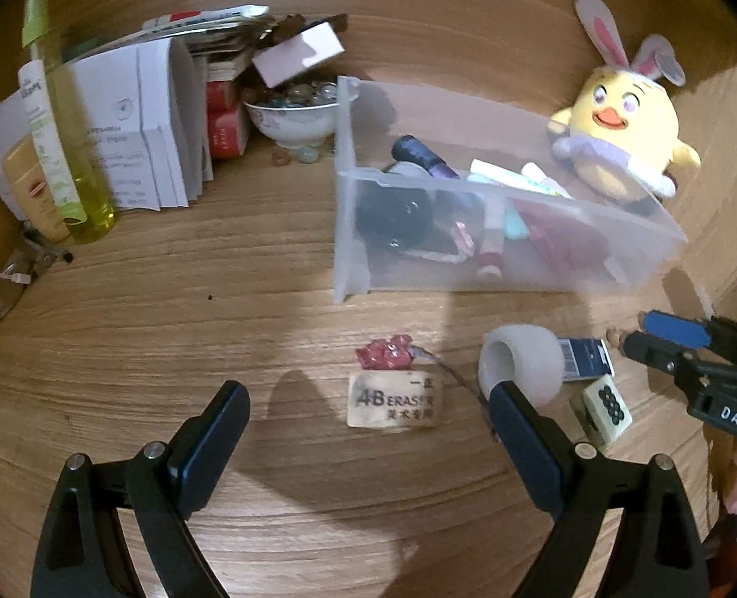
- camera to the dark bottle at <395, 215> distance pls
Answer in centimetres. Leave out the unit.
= 12.5
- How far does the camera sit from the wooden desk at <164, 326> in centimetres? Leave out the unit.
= 14.7
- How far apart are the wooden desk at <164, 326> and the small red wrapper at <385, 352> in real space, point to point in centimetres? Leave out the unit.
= 12.0
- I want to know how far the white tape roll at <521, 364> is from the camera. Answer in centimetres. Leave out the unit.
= 11.4
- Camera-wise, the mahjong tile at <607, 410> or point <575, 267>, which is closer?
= mahjong tile at <607, 410>
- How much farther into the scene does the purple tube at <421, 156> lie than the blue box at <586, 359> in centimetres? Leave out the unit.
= 7.7
